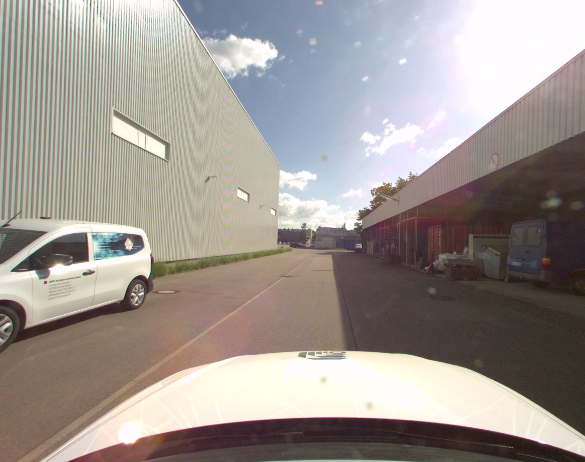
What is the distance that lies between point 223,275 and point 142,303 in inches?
262

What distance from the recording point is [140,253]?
688 centimetres

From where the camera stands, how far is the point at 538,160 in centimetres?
1051

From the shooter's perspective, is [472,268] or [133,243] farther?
[472,268]

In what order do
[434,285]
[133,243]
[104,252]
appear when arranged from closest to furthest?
[104,252], [133,243], [434,285]

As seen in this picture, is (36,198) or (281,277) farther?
(281,277)

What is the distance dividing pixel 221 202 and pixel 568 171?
22.1 m

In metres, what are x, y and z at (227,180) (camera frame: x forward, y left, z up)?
(25.85, 5.44, 4.25)

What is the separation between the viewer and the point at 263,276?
13.8m

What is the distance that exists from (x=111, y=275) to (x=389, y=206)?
78.6 feet

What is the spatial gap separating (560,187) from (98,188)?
75.4ft

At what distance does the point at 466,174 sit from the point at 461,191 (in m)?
9.47

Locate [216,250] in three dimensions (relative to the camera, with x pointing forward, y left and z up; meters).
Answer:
(23.72, 5.89, -1.58)

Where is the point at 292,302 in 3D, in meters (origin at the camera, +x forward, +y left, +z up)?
(7.66, -0.04, -1.85)

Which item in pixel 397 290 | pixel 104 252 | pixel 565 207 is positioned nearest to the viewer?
pixel 104 252

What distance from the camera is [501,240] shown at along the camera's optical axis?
41.1 ft

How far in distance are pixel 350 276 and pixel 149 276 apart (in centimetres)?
880

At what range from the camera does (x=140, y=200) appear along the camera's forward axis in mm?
14583

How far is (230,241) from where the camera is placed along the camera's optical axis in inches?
1059

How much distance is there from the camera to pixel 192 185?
19.7m

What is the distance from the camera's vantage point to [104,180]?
12362mm

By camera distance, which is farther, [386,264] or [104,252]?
[386,264]

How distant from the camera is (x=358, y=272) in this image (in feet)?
50.0
